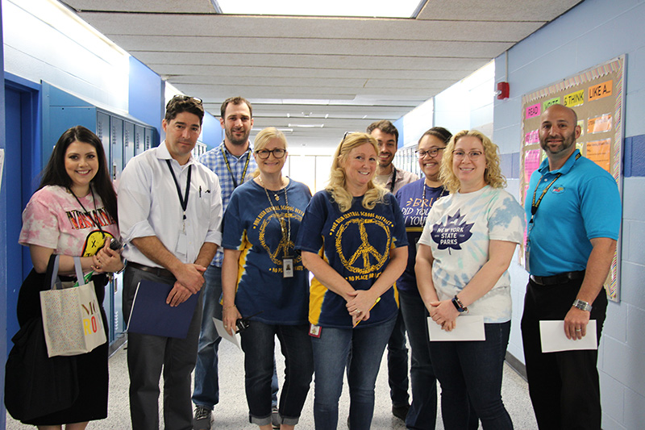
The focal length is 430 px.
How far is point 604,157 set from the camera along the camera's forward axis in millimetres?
2225

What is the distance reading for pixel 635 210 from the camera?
80.2 inches

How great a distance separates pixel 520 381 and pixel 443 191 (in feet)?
5.76

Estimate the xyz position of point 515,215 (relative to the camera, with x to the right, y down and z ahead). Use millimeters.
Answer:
(740, 3, 1642)

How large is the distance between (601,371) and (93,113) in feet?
11.3

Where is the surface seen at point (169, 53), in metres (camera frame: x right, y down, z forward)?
(-1.25, -1.32, 3.51)

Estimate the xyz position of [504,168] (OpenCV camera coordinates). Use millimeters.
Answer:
(1440, -370, 3395)

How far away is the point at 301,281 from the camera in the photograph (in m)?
1.86

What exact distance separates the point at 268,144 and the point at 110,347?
8.14 feet

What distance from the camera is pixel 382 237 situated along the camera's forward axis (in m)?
1.73

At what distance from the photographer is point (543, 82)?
2.82 m

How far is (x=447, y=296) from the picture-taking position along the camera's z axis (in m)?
1.71

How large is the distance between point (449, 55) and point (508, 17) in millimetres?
824

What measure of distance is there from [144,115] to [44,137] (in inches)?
62.5

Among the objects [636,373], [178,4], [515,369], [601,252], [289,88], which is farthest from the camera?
[289,88]

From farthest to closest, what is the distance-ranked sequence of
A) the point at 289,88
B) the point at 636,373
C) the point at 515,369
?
the point at 289,88
the point at 515,369
the point at 636,373

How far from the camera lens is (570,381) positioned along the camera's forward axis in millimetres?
1752

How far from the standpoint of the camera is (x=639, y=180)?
201cm

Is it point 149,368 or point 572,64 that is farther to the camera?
point 572,64

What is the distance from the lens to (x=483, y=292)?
5.34 feet

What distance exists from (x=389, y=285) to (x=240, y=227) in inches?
26.7

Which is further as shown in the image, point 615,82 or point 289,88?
point 289,88

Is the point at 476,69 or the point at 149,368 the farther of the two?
the point at 476,69
